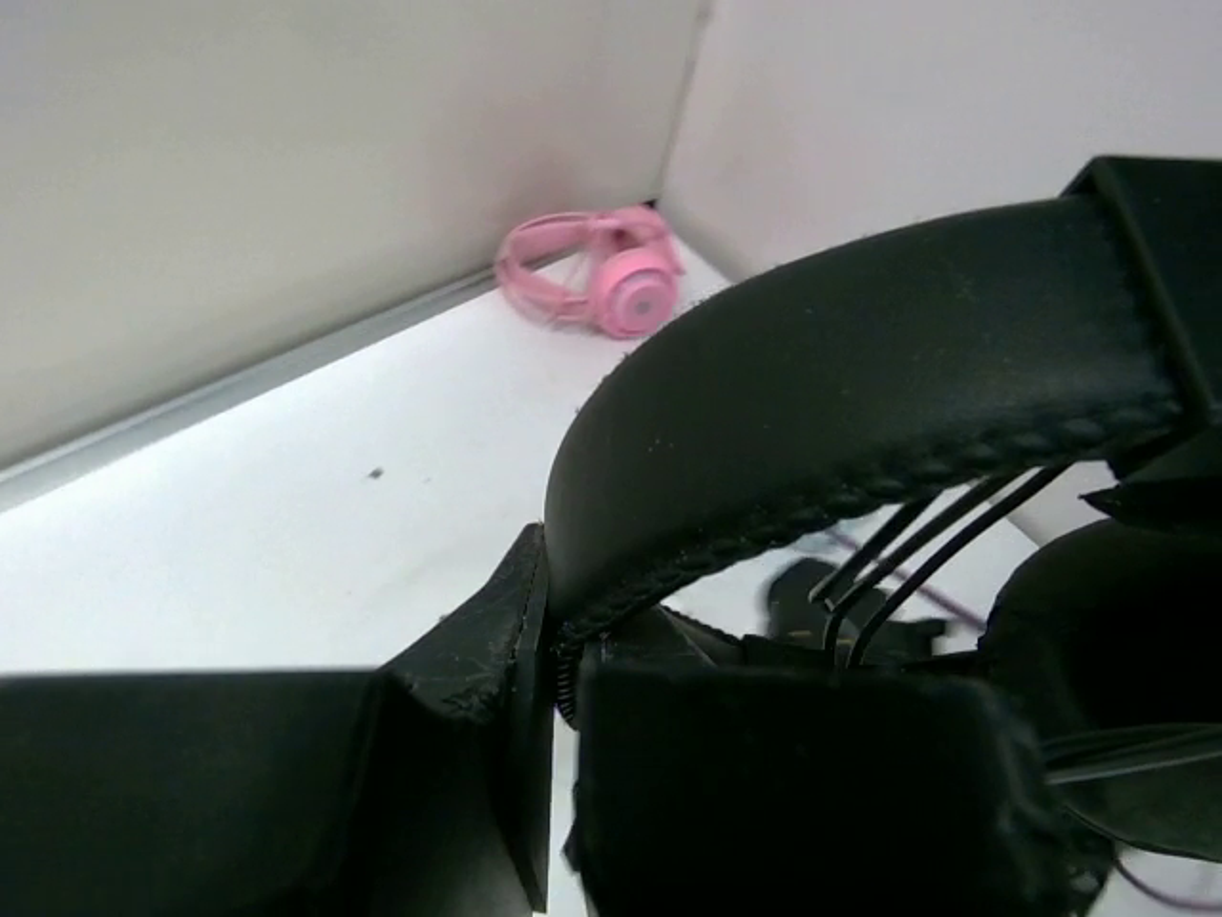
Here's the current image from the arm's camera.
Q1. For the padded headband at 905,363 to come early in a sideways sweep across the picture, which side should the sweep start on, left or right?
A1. right

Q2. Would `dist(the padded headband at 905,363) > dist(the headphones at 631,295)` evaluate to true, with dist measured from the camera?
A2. no

